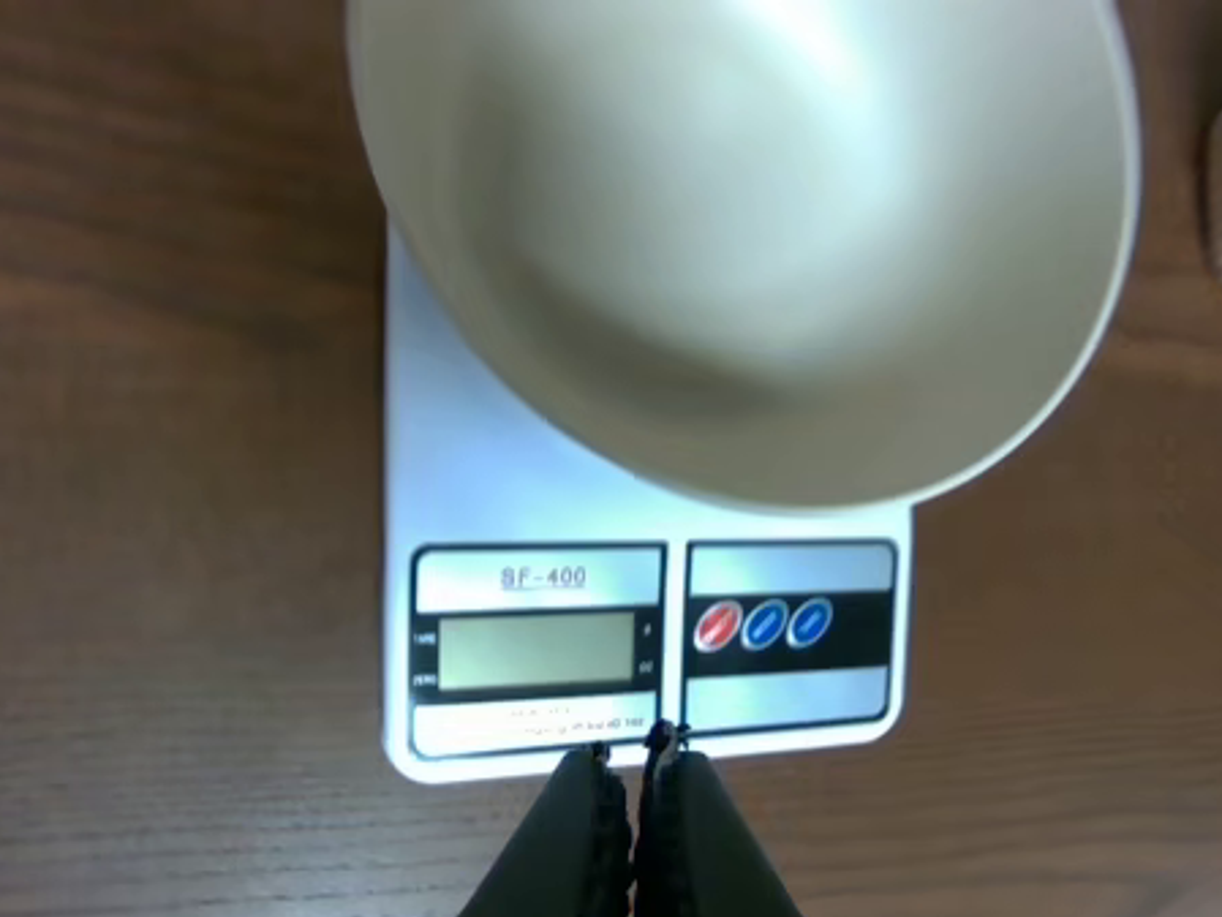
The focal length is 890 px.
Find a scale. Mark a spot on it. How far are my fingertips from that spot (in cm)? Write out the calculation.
Where the fingertips would meet: at (631, 803), depth: about 9.5 cm
Scale: at (608, 602), depth: about 23.8 cm
Forward = object depth - fingertip depth = 23.8 - 9.5 = 14.3 cm
Right of the fingertips: about -0.8 cm
Down from the fingertips: about -0.4 cm
Total distance = sqrt(forward^2 + right^2 + down^2) = sqrt(14.3^2 + (-0.8)^2 + (-0.4)^2) = 14.3 cm
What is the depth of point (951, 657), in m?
0.293
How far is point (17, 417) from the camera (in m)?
0.212
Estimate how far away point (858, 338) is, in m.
0.232
